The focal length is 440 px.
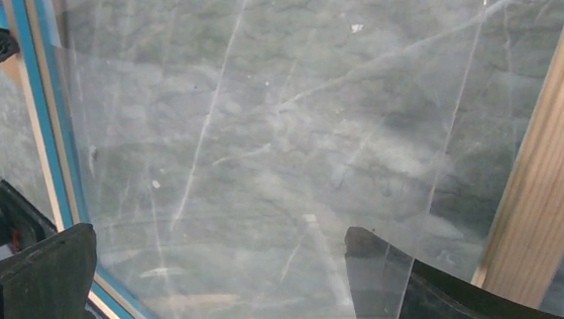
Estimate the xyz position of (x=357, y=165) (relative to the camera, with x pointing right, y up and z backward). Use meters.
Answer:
(0.029, -0.002, -0.175)

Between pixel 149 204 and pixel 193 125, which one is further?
pixel 149 204

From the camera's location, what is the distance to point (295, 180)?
0.652 ft

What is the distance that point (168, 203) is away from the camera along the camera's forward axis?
27.5cm

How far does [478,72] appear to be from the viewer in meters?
0.14

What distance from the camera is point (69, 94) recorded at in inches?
12.41

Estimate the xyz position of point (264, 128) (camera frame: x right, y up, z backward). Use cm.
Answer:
(-0.8, 1.4, -20.0)

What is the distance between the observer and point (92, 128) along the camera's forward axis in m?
0.31

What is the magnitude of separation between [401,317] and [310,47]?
107 mm

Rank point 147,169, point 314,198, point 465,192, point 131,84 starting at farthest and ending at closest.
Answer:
point 147,169
point 131,84
point 314,198
point 465,192

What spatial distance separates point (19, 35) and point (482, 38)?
29.9cm

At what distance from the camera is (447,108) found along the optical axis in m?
0.15

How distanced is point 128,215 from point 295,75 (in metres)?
0.20

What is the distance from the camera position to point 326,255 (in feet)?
0.66

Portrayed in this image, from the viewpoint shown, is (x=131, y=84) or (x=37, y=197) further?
(x=37, y=197)

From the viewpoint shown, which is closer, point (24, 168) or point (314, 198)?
point (314, 198)

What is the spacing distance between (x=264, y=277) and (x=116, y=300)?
21.1cm

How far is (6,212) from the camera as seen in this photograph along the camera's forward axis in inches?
19.73

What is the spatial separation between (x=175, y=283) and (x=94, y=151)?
117 mm

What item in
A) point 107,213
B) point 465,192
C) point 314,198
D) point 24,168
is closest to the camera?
point 465,192

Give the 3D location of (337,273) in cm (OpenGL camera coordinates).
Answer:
(2.5, -5.2, -20.1)

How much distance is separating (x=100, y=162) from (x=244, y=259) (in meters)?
0.15

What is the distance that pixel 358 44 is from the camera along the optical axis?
0.521ft
